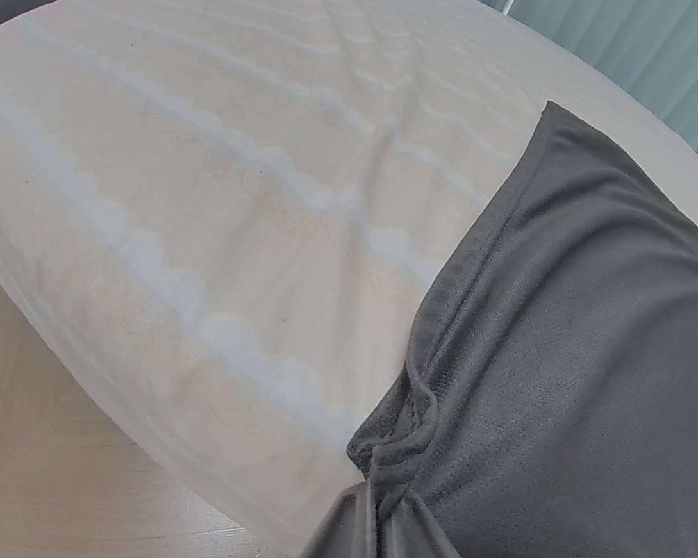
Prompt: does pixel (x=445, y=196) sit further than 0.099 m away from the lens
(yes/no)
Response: yes

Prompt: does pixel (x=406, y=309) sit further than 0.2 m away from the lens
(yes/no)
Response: no

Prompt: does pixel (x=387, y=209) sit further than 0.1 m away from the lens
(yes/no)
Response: yes

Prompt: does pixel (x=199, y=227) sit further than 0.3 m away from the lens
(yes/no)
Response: no

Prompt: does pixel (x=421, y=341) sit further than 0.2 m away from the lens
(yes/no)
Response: no

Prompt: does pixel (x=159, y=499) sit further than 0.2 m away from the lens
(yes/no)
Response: yes

